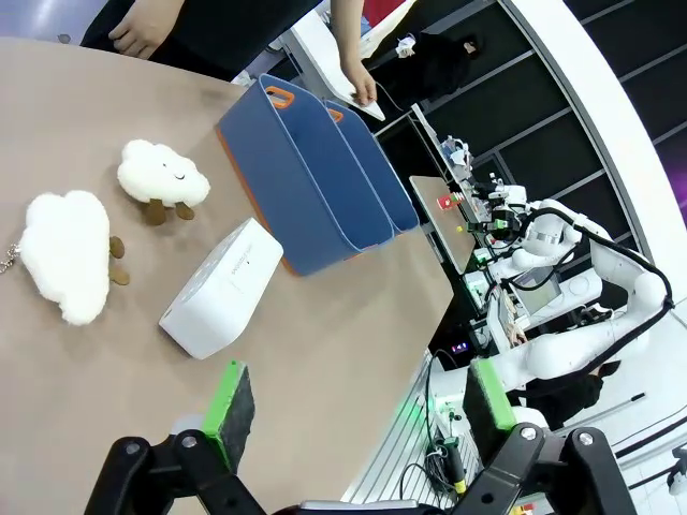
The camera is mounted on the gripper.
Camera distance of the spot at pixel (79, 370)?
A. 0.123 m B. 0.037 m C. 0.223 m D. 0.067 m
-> C. 0.223 m
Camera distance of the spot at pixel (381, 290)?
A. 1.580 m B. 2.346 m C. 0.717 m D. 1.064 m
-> C. 0.717 m
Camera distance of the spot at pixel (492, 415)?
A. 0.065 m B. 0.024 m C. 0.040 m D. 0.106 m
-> D. 0.106 m
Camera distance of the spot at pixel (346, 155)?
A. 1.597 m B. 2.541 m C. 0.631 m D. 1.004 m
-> C. 0.631 m
